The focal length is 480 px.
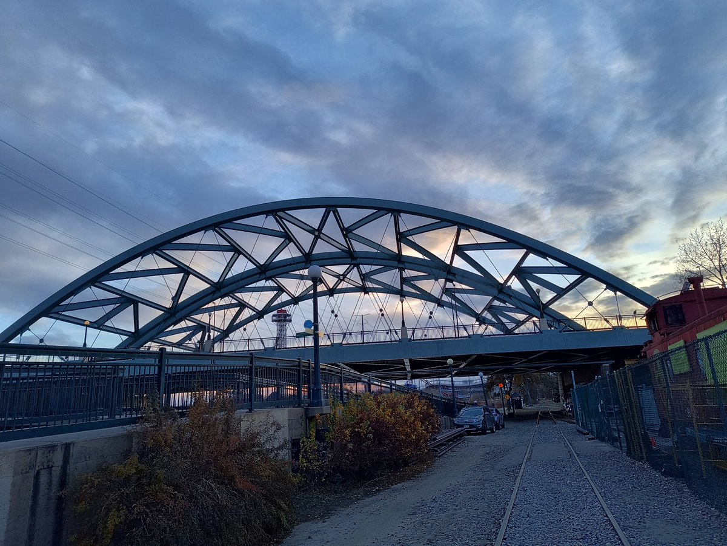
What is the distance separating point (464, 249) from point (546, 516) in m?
33.8

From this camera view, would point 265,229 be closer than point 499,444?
No

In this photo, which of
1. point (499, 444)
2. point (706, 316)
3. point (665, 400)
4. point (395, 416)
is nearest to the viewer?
point (665, 400)

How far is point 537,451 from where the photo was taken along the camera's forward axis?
18125 mm

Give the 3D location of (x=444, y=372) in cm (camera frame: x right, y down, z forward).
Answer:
(974, 1184, 5753)

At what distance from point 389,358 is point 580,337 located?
16.6 m

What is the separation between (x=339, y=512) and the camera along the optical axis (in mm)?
10055

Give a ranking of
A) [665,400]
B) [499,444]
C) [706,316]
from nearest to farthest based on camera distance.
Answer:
[665,400] < [706,316] < [499,444]

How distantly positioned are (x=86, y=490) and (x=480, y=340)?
128ft

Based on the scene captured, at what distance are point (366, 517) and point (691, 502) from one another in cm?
576

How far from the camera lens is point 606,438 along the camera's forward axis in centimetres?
1873

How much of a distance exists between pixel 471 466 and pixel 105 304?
3899 cm

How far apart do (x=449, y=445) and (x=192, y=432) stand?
16.2 metres

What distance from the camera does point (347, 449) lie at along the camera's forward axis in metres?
12.6

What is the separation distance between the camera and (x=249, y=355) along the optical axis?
11.1 metres

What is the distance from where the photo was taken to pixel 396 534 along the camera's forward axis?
789 cm

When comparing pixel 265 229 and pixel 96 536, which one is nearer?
pixel 96 536

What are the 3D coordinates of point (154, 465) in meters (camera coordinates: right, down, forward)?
(-2.97, 2.73, 6.83)

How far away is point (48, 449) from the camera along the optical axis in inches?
237

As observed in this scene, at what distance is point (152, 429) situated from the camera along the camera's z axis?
7.21 meters

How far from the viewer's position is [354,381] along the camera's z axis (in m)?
18.8

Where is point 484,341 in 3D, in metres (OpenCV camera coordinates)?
(10.62, 6.01, 42.09)

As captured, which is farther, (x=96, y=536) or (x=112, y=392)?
(x=112, y=392)
